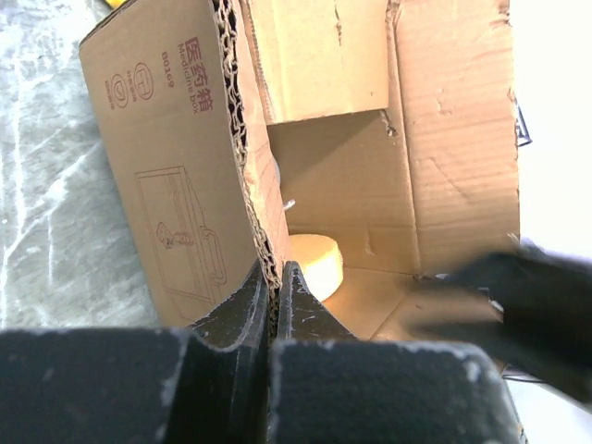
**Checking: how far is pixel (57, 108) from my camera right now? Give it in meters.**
0.325 m

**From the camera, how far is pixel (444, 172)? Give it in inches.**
12.7 in

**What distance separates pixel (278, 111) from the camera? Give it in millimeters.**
182 mm

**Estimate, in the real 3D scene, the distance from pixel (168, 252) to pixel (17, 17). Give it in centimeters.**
26.8 cm

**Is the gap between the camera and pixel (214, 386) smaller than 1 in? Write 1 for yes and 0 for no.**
0

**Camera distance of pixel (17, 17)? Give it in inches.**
12.6 in

